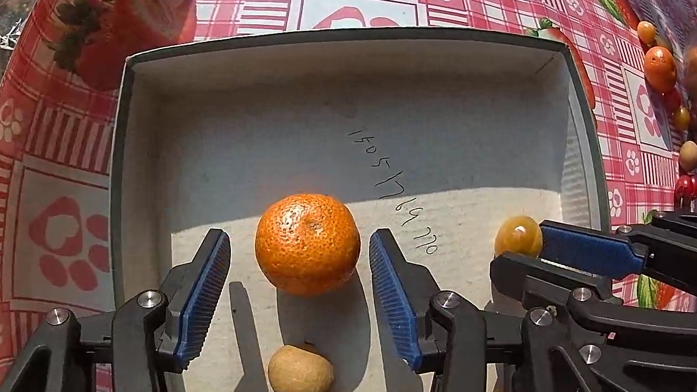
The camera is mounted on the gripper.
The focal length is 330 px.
**From the viewpoint of the camera, is the mandarin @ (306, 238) to the right or left of the cardboard tray @ (439, 135)?**
left

**Please say whether the mandarin is too wide for gripper fingers that open to 3 inches. Yes or no?**
No.

**relative to the cardboard tray @ (439, 135), is the mandarin down or up in the photo**
down

